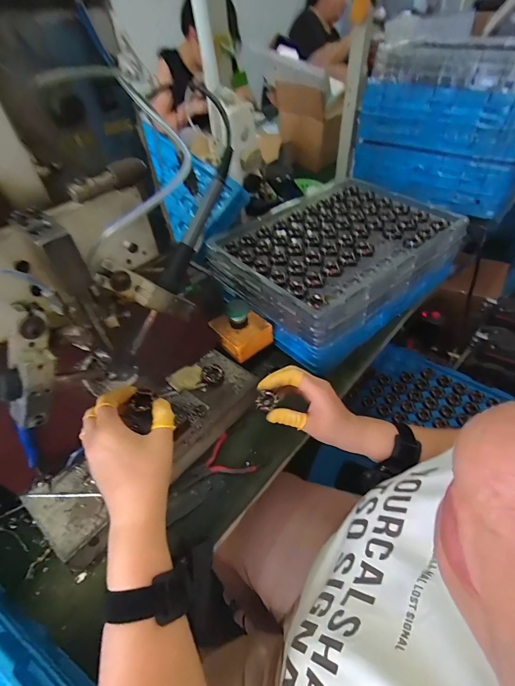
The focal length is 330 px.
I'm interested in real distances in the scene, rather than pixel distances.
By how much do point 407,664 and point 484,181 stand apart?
34.07 inches

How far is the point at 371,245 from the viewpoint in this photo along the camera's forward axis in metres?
0.553

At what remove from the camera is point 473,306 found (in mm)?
1093

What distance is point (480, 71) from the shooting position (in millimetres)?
666

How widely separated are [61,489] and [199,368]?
0.713 ft

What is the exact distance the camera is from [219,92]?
571 millimetres

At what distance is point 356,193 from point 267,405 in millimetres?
498

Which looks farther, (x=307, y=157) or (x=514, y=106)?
(x=307, y=157)

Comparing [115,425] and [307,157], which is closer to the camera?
[115,425]

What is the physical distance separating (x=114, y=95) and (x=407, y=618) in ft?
1.457

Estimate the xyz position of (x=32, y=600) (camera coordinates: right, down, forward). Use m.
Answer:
(-0.239, 0.275, 0.338)

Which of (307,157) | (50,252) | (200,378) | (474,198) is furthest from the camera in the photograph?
(307,157)

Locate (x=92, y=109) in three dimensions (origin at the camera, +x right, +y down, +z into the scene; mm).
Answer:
(-130, -182, 281)

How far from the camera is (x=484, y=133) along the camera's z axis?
2.318 ft

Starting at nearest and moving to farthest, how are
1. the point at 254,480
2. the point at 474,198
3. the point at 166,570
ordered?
the point at 166,570 < the point at 254,480 < the point at 474,198

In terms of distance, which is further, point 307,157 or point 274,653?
point 307,157

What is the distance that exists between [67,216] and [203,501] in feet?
1.089

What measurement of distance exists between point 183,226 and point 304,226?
0.301 m

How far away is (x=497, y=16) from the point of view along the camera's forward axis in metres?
1.768

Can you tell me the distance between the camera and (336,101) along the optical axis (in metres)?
0.932

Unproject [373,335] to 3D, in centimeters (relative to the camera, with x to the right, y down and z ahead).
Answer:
(19.3, -0.9, 55.0)

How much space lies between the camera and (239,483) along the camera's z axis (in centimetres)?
41.0

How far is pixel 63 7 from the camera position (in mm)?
249
